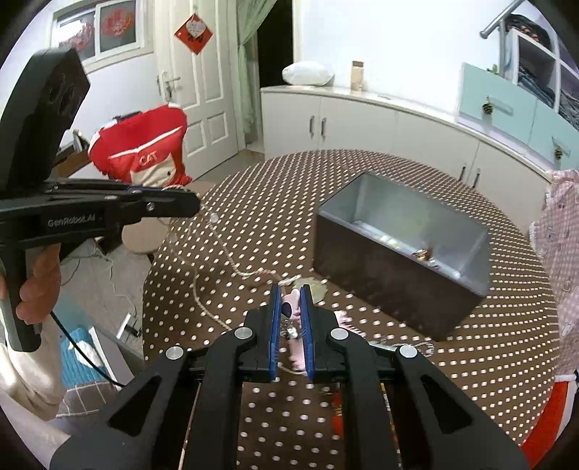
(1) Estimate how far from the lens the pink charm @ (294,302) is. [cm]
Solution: 12 centimetres
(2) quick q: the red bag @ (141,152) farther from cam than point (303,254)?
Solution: yes
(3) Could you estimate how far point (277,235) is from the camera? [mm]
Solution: 243 millimetres
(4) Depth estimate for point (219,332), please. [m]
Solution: 0.16 metres
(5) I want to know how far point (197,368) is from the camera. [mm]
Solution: 60 millimetres
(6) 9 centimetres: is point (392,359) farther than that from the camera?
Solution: no
